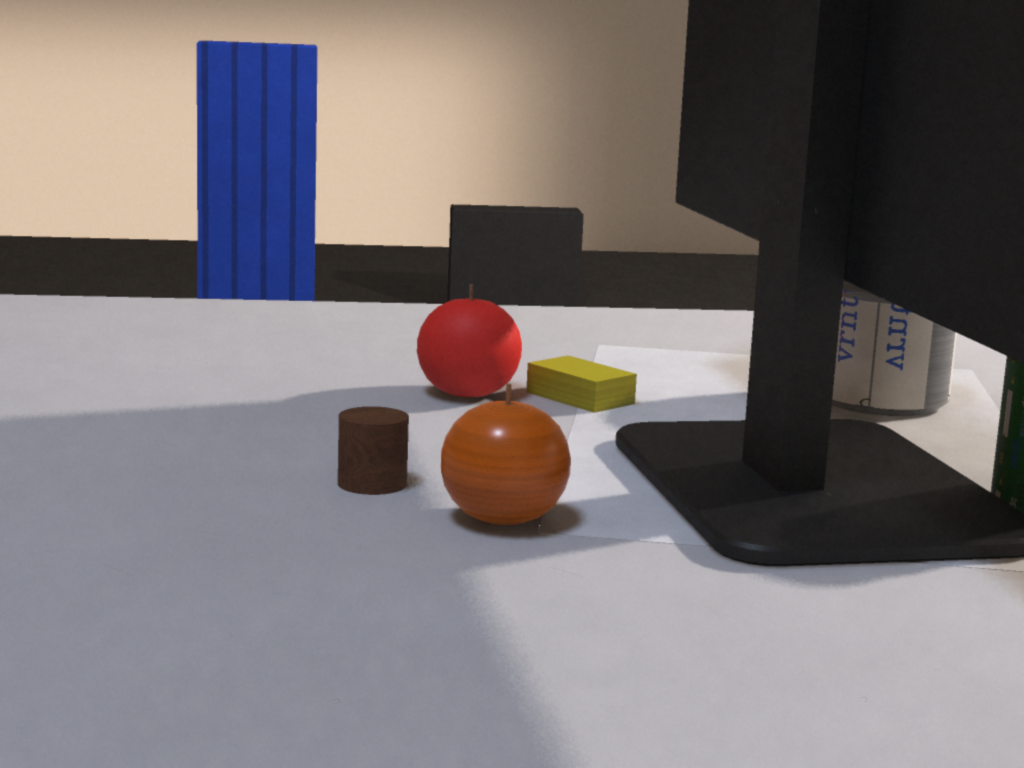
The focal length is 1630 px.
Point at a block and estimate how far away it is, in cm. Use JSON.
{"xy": [581, 383], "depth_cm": 101.6}
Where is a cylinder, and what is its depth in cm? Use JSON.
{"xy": [373, 450], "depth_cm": 82.9}
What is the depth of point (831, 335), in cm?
82.0
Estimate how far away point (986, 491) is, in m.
0.851
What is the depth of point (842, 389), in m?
1.038
